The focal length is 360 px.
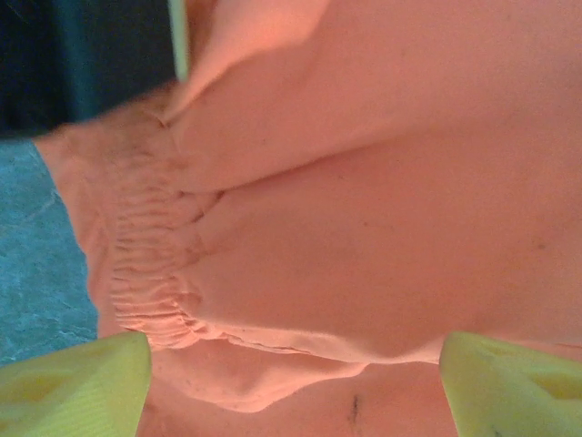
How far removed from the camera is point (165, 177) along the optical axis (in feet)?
0.482

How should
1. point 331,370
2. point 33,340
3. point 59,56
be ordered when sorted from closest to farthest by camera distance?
1. point 59,56
2. point 331,370
3. point 33,340

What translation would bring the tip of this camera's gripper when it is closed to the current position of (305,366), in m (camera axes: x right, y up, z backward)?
(0.004, -0.033, -0.066)

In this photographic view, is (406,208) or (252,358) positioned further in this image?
(252,358)

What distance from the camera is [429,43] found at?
12.9 cm

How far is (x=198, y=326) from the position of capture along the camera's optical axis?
15.0 cm

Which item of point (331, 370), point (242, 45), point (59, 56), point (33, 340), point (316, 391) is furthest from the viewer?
point (33, 340)

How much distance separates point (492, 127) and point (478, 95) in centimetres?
1.4

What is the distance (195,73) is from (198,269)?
7.6cm

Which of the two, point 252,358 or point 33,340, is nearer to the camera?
point 252,358

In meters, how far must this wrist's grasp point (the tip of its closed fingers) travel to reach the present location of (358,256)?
0.056

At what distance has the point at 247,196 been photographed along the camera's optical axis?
14.7 cm

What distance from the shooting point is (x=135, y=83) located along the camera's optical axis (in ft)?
0.327

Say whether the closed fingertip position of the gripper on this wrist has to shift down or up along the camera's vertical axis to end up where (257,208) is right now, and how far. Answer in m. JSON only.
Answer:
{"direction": "up", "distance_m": 0.038}

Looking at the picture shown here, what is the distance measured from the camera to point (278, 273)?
0.141 metres

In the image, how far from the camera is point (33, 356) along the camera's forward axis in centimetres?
23.8

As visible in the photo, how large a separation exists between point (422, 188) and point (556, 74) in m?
0.062

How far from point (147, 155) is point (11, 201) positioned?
5.97 inches

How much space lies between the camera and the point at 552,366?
73mm

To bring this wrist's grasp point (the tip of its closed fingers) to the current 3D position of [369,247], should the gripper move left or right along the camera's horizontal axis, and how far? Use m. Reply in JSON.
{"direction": "right", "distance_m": 0.029}

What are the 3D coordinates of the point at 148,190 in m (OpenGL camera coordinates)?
(-0.061, 0.010, -0.147)

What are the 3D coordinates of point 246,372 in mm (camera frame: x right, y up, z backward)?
(-22, -73, -165)

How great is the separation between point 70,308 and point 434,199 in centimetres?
22.6

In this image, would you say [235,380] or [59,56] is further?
[235,380]

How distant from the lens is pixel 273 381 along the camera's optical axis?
16.3 cm

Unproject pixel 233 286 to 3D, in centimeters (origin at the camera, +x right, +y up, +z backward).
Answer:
(-2.4, -2.8, -14.1)
